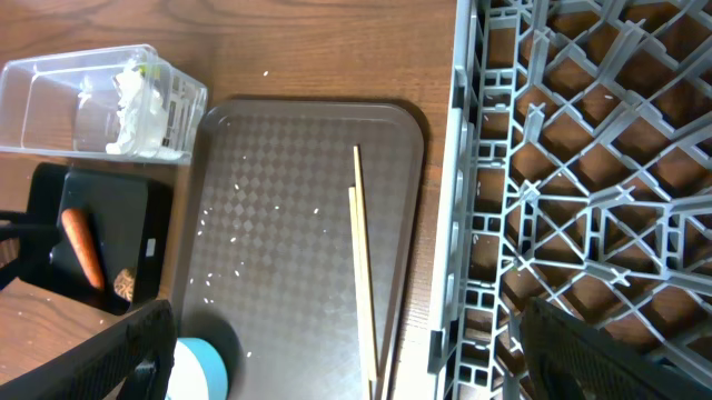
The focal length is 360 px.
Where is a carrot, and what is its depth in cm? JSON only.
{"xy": [81, 247], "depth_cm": 52.9}
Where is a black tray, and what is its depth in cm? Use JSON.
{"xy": [122, 200], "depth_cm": 53.7}
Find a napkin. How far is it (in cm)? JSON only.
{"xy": [137, 100], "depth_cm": 41.1}
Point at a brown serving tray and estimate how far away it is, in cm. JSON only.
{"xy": [300, 222], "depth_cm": 41.3}
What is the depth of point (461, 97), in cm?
27.0
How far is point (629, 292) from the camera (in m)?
0.282
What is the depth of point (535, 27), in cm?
32.1
